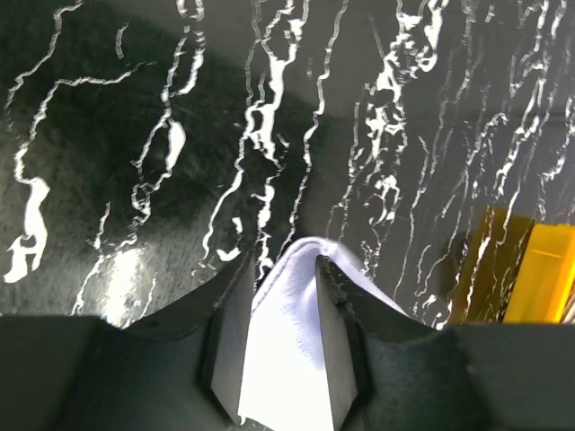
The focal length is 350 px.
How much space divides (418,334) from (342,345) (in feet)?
0.13

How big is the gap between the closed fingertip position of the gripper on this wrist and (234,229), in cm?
8.7

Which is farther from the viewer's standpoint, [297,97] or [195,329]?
[297,97]

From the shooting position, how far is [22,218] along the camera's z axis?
0.545ft

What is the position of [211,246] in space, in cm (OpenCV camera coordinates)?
(-4.9, 1.8, 22.2)

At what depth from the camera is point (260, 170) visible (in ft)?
0.76

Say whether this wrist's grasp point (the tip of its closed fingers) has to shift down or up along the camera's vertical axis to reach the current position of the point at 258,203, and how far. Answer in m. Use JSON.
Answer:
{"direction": "up", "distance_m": 0.030}

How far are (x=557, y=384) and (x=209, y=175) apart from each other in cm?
20.0

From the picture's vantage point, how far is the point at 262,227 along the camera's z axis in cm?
24.0

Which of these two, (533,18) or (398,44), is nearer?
(398,44)

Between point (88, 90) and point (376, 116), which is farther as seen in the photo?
point (376, 116)

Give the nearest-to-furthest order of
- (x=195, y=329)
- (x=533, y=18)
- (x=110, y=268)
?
(x=195, y=329) < (x=110, y=268) < (x=533, y=18)

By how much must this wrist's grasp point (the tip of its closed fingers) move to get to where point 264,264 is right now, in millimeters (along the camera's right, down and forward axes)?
(-15, 13, 98)

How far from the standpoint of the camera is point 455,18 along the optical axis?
0.30 m

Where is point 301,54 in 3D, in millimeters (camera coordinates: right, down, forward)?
(8, -108, 229)

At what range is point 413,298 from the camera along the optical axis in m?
0.35

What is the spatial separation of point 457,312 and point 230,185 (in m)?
0.33

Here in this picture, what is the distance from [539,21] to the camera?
0.38 meters

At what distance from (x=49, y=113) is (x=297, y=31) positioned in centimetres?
15.1

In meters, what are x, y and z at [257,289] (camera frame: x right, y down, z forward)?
(-0.022, 0.050, 0.249)

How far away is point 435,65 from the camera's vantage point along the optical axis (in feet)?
0.99

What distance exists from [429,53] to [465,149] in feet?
0.35

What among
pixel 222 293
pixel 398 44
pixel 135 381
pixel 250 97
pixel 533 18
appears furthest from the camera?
pixel 533 18

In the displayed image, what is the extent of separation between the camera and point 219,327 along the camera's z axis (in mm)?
99

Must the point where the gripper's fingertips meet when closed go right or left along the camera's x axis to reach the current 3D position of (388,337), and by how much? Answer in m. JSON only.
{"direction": "right", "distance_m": 0.021}

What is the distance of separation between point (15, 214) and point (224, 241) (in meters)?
0.11

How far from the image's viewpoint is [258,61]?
0.702 feet
